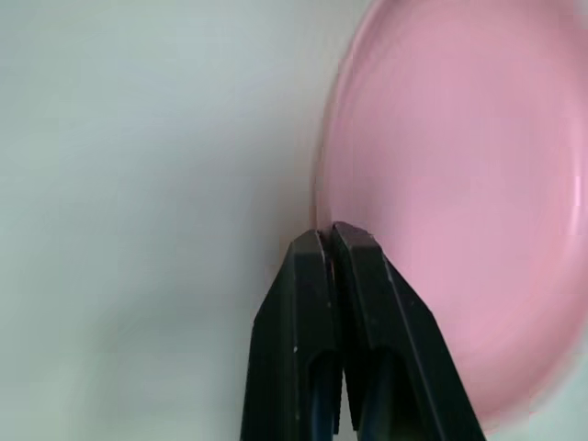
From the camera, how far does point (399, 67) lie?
0.392 feet

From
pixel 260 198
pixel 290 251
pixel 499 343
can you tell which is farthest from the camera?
pixel 499 343

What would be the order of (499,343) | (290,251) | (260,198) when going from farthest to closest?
1. (499,343)
2. (260,198)
3. (290,251)

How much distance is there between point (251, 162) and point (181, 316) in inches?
2.07

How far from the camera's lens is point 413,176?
12.4cm

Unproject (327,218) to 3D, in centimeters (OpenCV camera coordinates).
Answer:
(1.2, -0.1, 11.2)

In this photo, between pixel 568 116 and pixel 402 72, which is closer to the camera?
pixel 402 72

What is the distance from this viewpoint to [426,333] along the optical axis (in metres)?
0.063

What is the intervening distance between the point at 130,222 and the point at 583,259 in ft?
0.670

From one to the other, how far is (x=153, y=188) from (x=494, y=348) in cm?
15.1

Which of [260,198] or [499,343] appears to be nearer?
[260,198]

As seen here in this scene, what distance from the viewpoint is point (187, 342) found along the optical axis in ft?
0.339

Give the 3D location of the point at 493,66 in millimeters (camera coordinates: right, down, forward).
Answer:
(81, -61, 142)

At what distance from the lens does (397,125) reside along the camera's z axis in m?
0.121

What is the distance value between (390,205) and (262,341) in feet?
0.240

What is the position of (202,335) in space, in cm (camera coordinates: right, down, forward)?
(-2.5, 3.4, 10.5)

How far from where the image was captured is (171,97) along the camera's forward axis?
0.362 ft

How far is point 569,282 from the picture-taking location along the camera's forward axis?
0.574ft

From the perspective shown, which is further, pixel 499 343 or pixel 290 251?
pixel 499 343

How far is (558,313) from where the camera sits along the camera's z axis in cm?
17.2

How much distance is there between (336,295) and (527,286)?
13.7cm

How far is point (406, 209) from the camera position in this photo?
0.402 ft

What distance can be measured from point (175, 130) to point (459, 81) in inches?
4.08
